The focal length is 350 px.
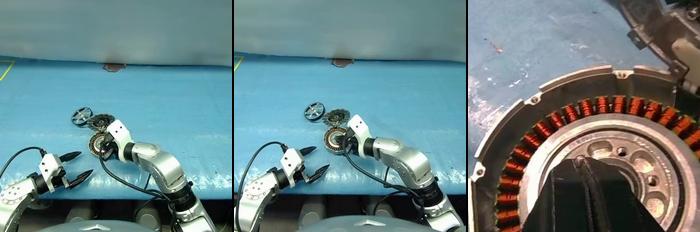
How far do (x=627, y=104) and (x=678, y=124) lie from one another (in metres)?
0.021

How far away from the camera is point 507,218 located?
0.119 m

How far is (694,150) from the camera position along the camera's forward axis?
0.127 m

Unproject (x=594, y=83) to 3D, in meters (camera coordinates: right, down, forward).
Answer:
(0.004, -0.013, 0.142)

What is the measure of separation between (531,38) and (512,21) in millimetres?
22

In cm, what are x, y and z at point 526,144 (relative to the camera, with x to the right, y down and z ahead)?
(-2.2, 1.1, 13.5)

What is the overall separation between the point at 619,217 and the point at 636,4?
77 millimetres

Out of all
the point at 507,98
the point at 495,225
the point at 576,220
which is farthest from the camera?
the point at 507,98

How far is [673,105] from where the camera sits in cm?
14.0

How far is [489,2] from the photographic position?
8.98 inches

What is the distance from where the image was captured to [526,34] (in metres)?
0.207

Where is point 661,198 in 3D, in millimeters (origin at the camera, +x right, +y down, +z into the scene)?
(25, 27, 116)

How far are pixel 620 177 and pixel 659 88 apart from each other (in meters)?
0.062

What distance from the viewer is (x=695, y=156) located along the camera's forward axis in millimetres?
123

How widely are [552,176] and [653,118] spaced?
6.3cm

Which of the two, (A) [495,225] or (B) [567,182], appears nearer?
(B) [567,182]

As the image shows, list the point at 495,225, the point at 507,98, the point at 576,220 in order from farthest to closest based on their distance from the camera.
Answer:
1. the point at 507,98
2. the point at 495,225
3. the point at 576,220

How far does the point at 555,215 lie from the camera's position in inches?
2.66

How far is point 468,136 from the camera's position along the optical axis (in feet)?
0.573

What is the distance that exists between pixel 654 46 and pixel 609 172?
60 mm

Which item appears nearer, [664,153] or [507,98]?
[664,153]

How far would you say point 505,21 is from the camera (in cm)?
21.6

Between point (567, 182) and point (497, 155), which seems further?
point (497, 155)
